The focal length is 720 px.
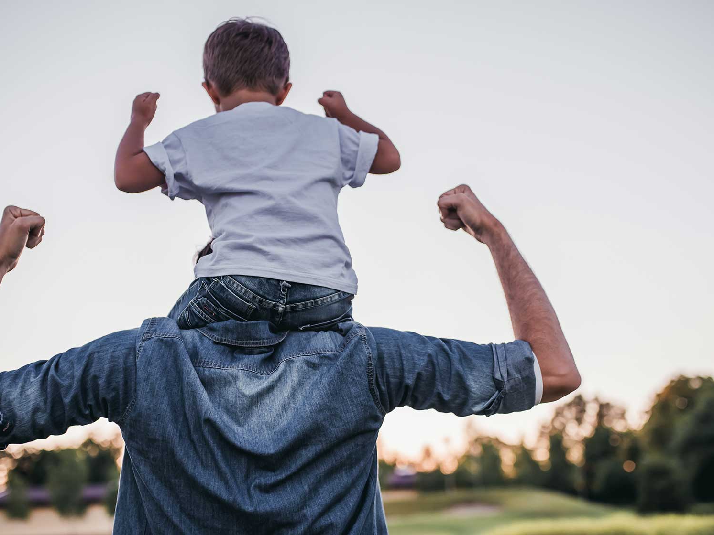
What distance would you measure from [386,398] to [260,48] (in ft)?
3.63

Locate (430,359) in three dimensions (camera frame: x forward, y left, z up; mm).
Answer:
(1814, -182, -231)

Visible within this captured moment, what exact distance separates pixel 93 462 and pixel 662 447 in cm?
3942

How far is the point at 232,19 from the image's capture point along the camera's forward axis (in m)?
2.30

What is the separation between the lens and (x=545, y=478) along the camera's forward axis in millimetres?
58946

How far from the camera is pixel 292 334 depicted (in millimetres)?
1864

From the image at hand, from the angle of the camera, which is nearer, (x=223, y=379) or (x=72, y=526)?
(x=223, y=379)

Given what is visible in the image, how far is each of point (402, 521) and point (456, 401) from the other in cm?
5575

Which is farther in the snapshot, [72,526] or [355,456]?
[72,526]

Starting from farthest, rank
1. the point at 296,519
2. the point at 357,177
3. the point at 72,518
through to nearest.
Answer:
1. the point at 72,518
2. the point at 357,177
3. the point at 296,519

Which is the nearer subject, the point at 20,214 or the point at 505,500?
the point at 20,214

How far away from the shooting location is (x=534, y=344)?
1.90 meters

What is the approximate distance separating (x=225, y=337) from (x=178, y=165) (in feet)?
1.67

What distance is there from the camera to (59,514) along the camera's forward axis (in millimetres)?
43422

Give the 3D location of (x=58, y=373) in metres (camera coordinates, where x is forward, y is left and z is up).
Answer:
(1.68, 0.70, -0.25)

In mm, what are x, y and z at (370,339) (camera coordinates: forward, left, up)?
(1815, -34, -182)

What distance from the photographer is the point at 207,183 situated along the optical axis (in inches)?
76.3

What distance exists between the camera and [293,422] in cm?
169

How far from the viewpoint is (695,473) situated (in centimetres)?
4634

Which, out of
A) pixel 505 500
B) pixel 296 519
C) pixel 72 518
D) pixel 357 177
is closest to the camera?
pixel 296 519

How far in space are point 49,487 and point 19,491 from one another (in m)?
2.01

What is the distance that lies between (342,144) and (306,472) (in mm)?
938

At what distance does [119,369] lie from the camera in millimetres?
1686
